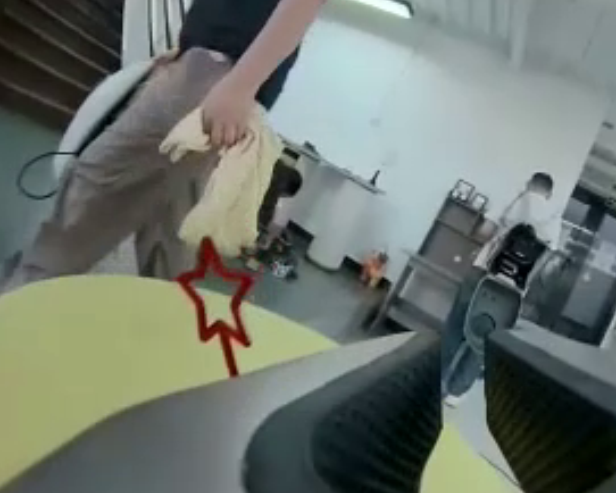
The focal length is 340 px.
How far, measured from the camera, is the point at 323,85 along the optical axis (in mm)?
3263

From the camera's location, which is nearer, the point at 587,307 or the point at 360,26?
the point at 360,26

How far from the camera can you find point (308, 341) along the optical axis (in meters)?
0.627

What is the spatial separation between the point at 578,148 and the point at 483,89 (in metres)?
1.017

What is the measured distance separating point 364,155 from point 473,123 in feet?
3.377

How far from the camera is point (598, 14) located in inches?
51.56

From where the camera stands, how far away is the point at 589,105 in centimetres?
203.4

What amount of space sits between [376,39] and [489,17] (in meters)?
1.207

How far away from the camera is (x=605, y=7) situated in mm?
1104

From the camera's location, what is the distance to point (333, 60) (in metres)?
3.230

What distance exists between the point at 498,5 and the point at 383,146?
159.1 cm

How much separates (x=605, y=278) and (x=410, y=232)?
11.551 feet

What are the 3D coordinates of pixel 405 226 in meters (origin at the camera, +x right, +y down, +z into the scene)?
(0.792, -0.156, 2.806)

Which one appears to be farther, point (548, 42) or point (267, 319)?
point (548, 42)

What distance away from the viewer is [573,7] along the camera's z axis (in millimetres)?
1415

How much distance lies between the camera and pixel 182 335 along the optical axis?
492 millimetres

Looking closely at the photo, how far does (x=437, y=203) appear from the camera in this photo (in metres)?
2.687

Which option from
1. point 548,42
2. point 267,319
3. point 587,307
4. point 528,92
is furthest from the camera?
point 587,307

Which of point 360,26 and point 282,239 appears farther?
point 360,26

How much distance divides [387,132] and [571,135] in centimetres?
166.4

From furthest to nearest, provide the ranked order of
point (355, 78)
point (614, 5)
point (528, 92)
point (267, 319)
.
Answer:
point (355, 78) → point (528, 92) → point (614, 5) → point (267, 319)

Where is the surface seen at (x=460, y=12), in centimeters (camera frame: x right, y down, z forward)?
(119.8, -207.1, 235.5)

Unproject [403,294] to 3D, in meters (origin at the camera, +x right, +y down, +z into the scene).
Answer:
(0.739, 0.403, 2.752)
